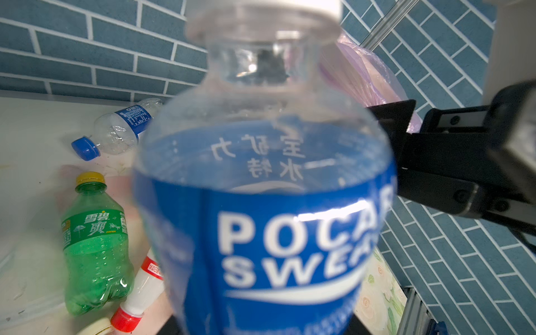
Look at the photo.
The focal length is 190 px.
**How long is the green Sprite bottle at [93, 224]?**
~159 mm.

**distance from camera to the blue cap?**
~276 mm.

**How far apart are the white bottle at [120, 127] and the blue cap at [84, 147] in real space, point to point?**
~54 mm.

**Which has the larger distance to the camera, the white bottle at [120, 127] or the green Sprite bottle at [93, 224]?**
The white bottle.

